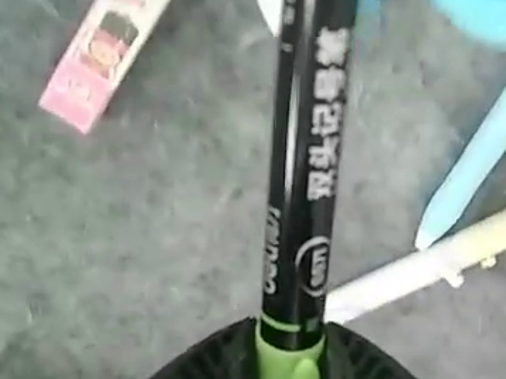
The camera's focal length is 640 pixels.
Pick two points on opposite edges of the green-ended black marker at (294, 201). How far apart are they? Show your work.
True size ≈ 1.2 cm
Edges: (268, 199), (334, 205)
Size in pixels = √((334 − 268)² + (205 − 199)²) = 66 px
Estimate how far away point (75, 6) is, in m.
0.19
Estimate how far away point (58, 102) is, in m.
0.19
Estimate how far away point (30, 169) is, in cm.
21.1
